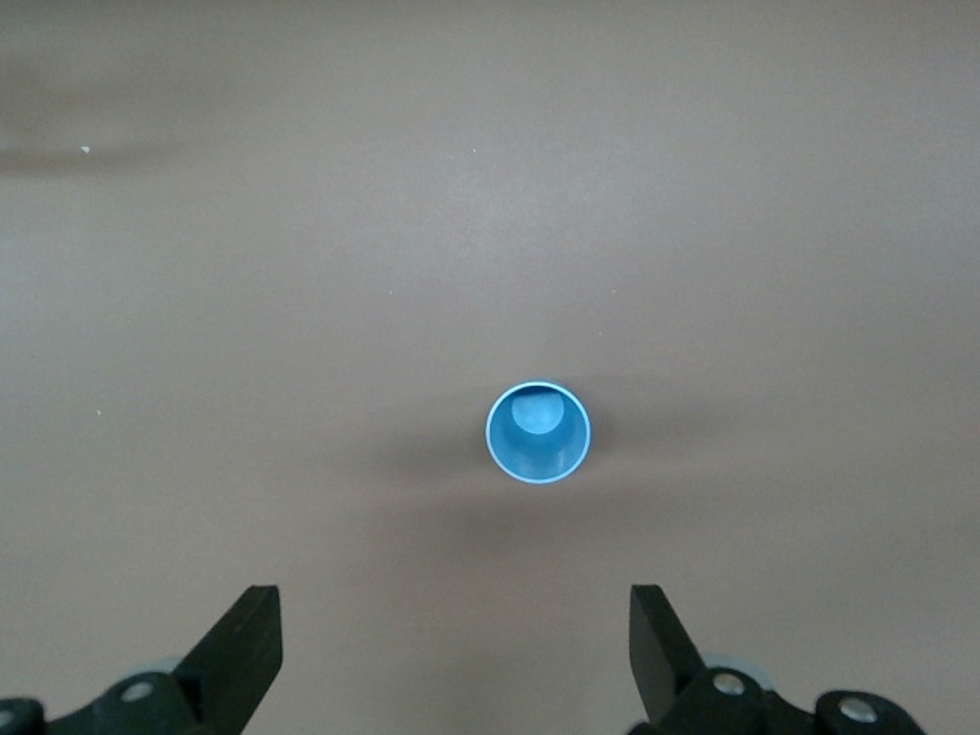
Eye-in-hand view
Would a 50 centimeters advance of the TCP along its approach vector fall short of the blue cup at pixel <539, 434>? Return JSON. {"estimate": false}
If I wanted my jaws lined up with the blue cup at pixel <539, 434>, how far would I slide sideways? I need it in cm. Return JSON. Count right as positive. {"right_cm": 5.1}
